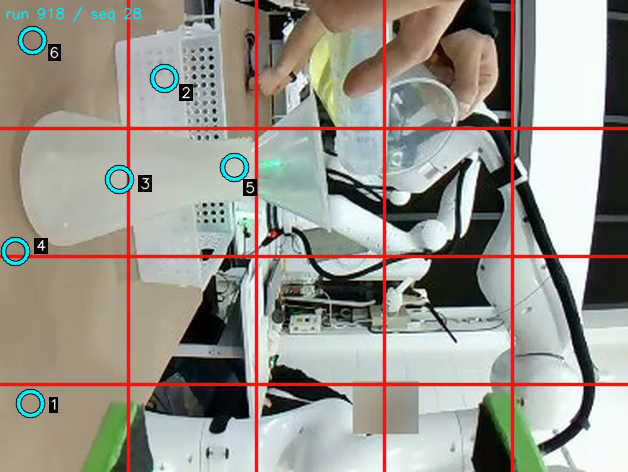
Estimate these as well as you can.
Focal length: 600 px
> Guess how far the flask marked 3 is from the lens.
Approximately 16.0in.
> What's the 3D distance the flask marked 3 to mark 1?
About 7.0in, straight-line.
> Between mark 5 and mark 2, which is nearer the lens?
Mark 5, it seems.
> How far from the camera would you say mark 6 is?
Depth: 15.8in.
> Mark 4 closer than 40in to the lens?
Yes.
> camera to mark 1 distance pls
Depth: 15.4in.
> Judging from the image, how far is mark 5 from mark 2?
It's about 8.3in.
